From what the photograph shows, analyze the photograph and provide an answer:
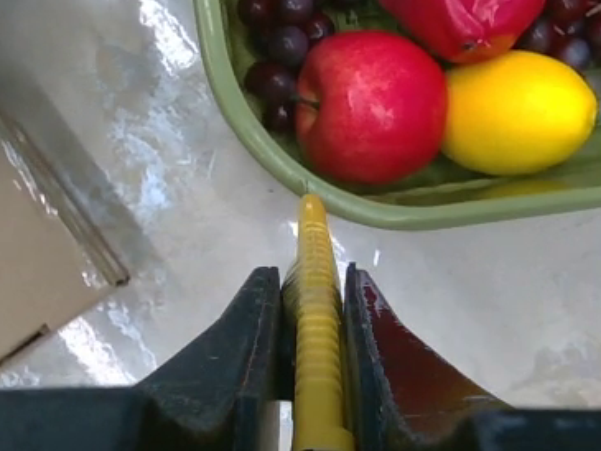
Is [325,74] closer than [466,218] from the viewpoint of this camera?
No

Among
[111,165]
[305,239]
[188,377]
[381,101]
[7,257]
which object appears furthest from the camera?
[111,165]

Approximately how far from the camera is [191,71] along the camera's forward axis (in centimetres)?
37.9

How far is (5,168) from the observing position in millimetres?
310

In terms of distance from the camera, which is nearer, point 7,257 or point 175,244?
point 7,257

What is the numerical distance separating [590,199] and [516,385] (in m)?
0.20

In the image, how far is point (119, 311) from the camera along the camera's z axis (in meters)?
0.38

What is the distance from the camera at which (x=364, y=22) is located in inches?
13.62

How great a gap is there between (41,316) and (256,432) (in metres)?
0.27

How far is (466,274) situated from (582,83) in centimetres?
13.8

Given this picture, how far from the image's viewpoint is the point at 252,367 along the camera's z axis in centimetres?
9.3

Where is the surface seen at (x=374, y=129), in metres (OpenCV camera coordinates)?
(0.034, -0.044, 0.290)

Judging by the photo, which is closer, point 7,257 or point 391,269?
point 7,257

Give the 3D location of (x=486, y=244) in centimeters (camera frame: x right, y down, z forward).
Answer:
(11.6, 1.2, 40.0)

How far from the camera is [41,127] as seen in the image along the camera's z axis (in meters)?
0.37

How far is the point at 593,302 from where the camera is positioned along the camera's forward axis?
0.41 meters

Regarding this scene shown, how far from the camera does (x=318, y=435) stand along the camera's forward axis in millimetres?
96

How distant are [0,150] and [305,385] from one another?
0.840ft

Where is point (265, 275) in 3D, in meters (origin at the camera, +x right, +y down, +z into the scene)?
(-0.008, 0.011, 0.147)

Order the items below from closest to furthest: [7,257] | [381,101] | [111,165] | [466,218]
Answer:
[466,218], [381,101], [7,257], [111,165]

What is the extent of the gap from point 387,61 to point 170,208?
15.8 cm

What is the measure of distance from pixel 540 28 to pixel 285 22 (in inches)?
5.14

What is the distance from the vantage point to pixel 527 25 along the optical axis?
0.31 meters
